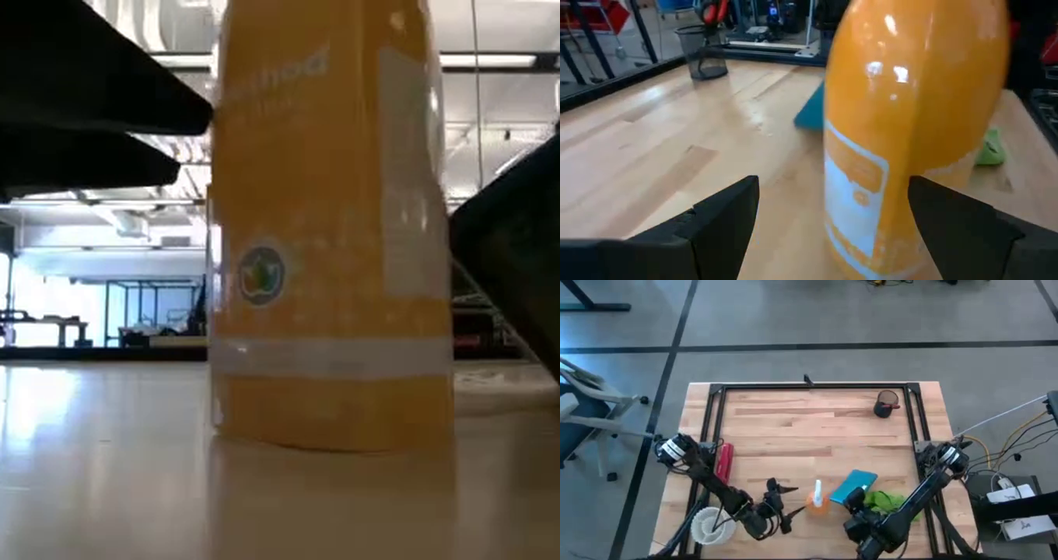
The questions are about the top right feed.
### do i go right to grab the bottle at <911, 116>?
yep

